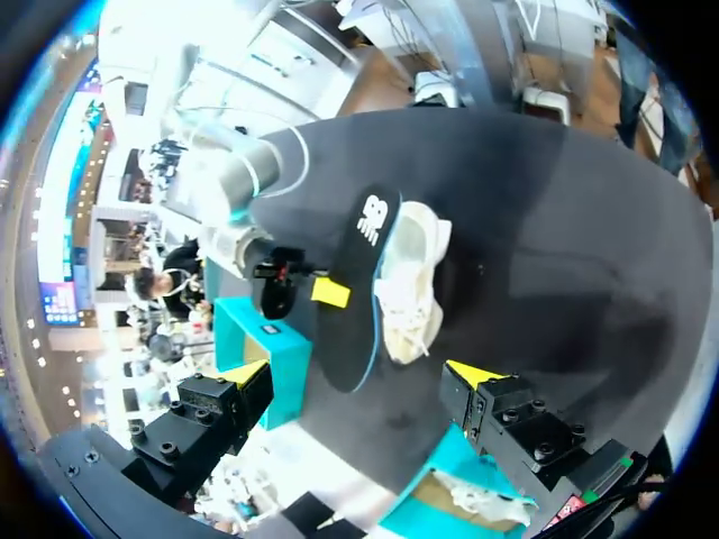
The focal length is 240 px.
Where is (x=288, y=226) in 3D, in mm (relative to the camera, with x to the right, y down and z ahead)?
(-212, -148, 693)

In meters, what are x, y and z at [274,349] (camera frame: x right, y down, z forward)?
(-0.200, 0.180, 0.530)

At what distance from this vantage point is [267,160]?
0.376 meters

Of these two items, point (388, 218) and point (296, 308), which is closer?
point (388, 218)

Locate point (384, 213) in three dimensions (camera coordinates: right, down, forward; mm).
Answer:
(31, -71, 270)

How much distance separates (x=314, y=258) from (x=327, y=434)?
0.518 metres

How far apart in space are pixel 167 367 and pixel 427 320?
3.815 metres

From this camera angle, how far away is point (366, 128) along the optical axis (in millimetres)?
531

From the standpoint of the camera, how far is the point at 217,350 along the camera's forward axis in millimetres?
754

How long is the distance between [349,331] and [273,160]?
1.096ft

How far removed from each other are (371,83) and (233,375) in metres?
2.018

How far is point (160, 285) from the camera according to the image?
46.44 inches

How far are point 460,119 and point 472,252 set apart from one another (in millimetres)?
290

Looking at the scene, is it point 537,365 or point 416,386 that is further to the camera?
point 416,386

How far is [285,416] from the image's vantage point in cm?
60.2

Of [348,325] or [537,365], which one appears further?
[537,365]

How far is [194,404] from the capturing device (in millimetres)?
59

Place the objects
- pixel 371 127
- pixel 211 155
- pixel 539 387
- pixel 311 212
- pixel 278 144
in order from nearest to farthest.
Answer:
pixel 539 387 < pixel 211 155 < pixel 371 127 < pixel 311 212 < pixel 278 144

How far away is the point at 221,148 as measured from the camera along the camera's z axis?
1.154 ft

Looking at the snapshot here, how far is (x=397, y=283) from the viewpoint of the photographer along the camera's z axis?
1.047 ft

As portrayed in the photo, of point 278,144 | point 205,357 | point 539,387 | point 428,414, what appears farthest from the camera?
point 205,357

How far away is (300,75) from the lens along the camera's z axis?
6.262 ft

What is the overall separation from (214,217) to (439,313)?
460mm
